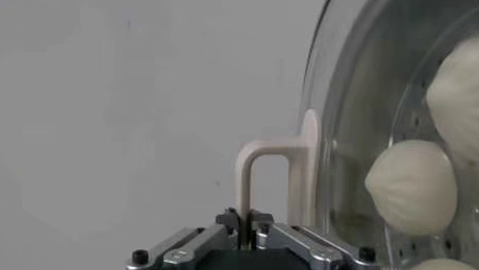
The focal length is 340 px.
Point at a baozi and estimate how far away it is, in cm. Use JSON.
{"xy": [411, 187], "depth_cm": 25.0}
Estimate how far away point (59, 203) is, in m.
0.523
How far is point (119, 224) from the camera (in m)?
0.525
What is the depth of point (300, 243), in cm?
16.7
